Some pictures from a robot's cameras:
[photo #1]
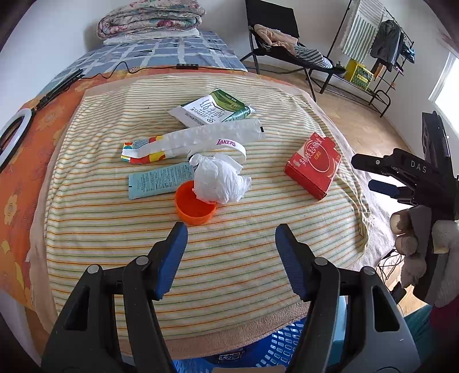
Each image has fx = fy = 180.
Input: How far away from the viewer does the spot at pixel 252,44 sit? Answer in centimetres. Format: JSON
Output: {"result_cm": 105.9}
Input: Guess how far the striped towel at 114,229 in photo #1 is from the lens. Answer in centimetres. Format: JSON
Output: {"result_cm": 16.5}
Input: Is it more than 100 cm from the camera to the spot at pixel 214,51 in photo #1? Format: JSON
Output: {"result": false}
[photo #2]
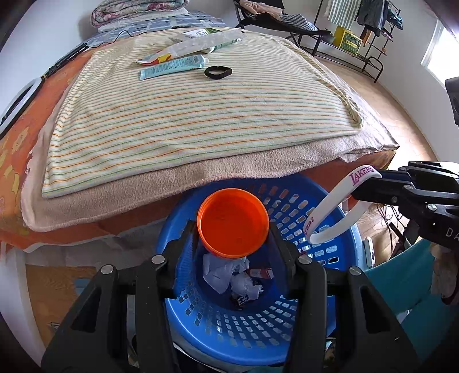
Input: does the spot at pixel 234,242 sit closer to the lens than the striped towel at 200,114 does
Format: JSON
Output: {"result": true}
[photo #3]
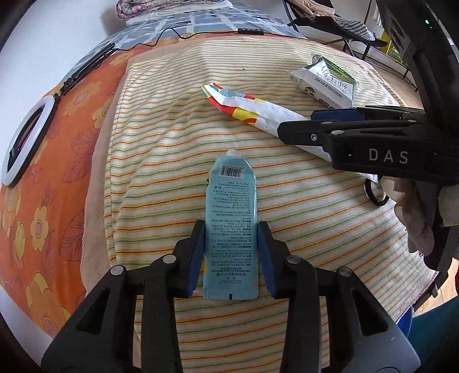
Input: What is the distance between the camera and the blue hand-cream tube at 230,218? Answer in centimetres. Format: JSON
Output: {"result_cm": 11.5}
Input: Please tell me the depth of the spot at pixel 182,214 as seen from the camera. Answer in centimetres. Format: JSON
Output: {"result_cm": 12.7}
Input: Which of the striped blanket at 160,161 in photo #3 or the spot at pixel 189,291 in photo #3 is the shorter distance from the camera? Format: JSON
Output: {"result": "spot at pixel 189,291 in photo #3"}
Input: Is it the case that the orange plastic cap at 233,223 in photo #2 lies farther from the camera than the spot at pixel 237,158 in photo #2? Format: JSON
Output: {"result": false}
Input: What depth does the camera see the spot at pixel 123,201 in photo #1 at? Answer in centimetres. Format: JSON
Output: {"result_cm": 18.7}
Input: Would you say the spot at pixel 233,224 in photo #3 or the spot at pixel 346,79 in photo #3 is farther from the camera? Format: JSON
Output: {"result": "spot at pixel 346,79 in photo #3"}
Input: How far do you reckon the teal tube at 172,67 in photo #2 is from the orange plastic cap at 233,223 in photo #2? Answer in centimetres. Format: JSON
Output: {"result_cm": 24.1}
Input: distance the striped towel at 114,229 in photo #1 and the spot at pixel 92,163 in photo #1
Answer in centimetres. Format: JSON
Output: {"result_cm": 11.4}
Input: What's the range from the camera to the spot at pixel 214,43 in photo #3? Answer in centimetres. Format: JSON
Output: {"result_cm": 24.6}
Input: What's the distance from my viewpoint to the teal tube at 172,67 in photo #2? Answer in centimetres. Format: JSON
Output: {"result_cm": 21.7}
